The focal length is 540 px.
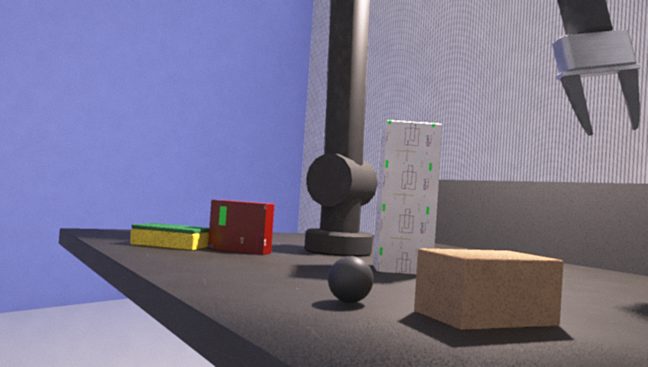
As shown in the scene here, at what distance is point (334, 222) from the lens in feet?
2.759

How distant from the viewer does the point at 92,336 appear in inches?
95.40

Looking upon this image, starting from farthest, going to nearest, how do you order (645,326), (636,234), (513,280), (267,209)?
(636,234) > (267,209) > (645,326) > (513,280)

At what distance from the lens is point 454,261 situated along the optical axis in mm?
403

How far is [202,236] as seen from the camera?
0.788 meters

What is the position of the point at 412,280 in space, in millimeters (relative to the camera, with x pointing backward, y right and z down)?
(-618, 102, 112)

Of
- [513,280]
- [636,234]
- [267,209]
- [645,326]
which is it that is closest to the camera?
[513,280]

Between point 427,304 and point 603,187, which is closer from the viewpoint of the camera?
point 427,304

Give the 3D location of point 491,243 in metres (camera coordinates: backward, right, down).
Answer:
(-1.087, 0.340, 0.122)

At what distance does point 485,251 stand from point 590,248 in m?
0.551

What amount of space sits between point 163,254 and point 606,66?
619mm

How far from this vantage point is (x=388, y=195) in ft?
2.216

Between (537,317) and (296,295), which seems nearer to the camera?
(537,317)

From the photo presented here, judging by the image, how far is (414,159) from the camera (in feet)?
2.219

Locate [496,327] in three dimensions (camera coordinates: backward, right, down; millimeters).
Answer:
(-404, 130, 108)

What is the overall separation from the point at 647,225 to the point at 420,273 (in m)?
0.587

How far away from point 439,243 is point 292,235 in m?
0.333

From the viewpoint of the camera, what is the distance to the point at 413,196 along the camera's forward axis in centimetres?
67.5

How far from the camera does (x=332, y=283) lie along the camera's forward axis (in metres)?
0.454

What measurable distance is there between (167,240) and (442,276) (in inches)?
18.58

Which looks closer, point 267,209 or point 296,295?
point 296,295

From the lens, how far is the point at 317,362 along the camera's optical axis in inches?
11.59

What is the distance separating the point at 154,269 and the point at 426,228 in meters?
0.327
